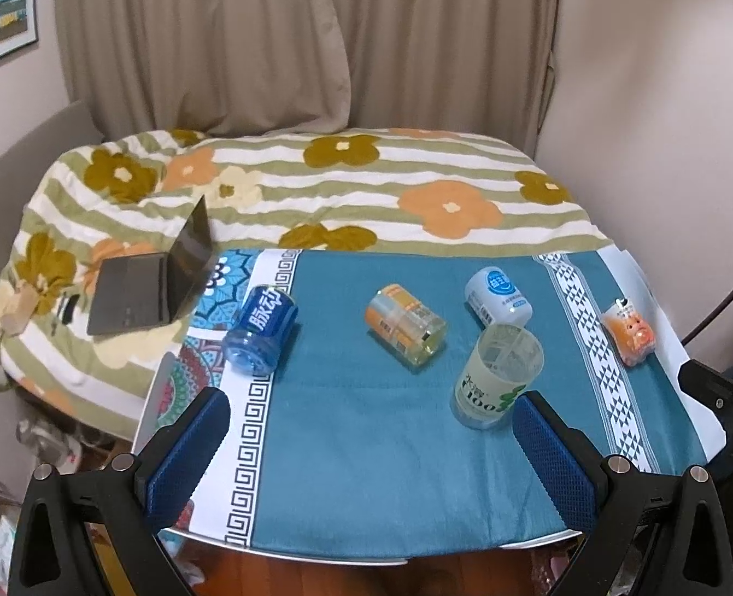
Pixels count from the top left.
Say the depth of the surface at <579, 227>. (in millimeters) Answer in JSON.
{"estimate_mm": 812}
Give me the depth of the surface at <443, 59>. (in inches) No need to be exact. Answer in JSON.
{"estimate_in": 46}
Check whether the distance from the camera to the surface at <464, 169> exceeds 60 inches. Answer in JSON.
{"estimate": false}
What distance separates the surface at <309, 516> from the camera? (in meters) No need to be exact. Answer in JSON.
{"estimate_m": 0.26}
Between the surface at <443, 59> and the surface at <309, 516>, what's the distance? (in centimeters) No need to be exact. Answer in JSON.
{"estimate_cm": 157}
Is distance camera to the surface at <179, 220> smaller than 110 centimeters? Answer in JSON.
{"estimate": true}
